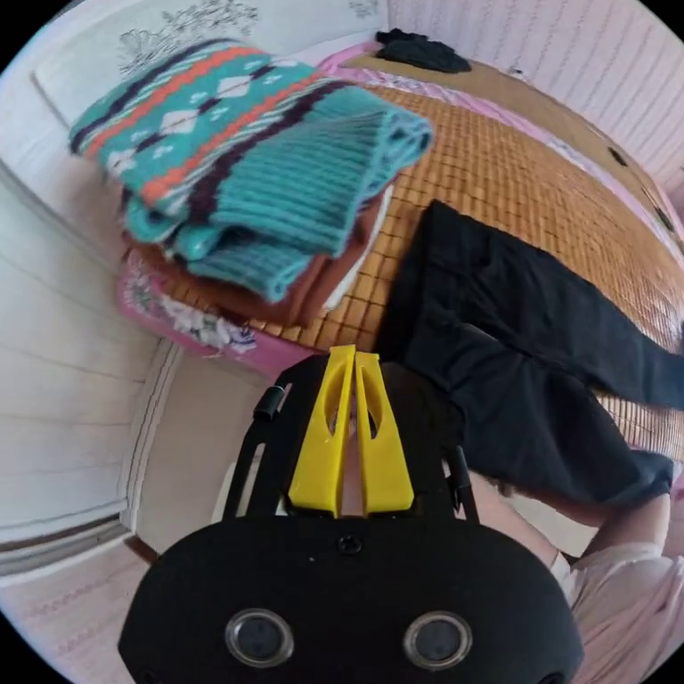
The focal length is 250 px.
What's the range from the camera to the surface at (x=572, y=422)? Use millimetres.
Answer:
322 mm.
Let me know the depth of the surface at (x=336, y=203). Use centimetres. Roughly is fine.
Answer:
19 cm.
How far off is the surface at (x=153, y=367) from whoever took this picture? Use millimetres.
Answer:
961 mm.
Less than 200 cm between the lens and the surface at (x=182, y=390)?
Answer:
Yep.
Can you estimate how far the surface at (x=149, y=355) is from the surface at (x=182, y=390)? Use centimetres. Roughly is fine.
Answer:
23 cm.
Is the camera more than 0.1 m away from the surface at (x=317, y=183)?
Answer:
Yep.
